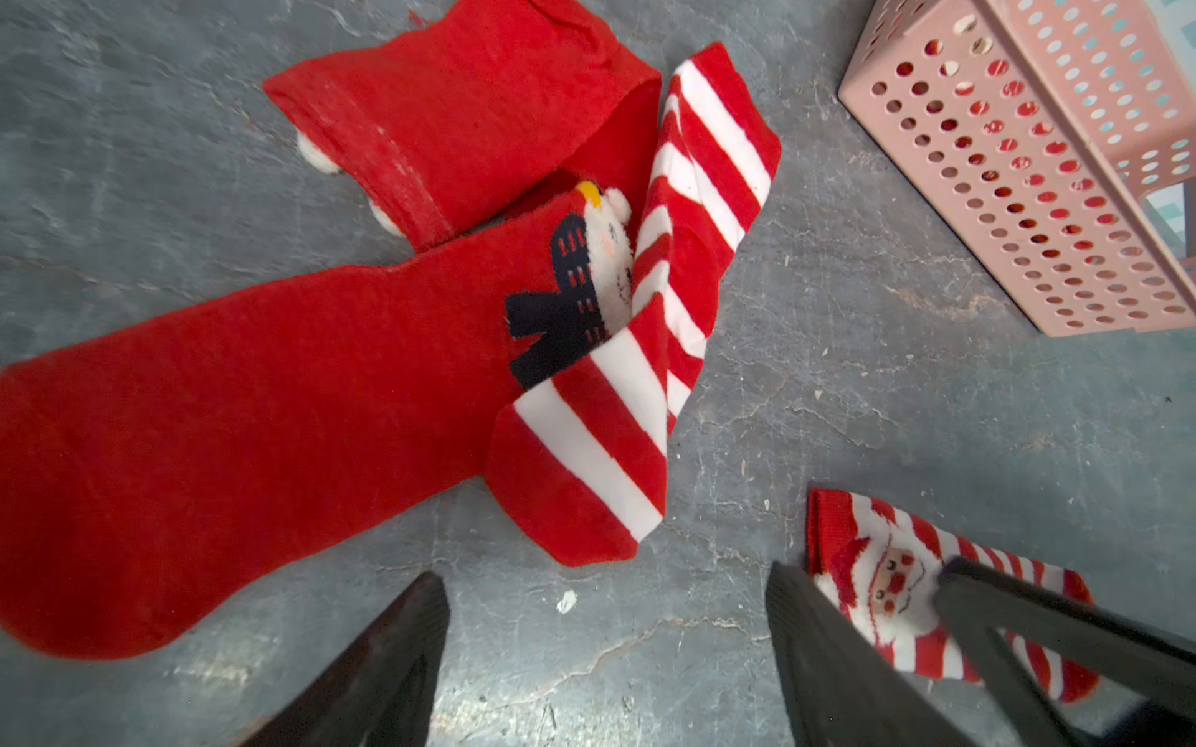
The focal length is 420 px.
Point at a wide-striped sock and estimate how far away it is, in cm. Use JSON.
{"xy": [575, 465], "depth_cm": 14.8}
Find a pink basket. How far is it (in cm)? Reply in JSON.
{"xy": [1006, 149], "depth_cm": 24.9}
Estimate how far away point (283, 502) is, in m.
0.13
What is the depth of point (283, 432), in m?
0.13
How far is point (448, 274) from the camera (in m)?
0.14
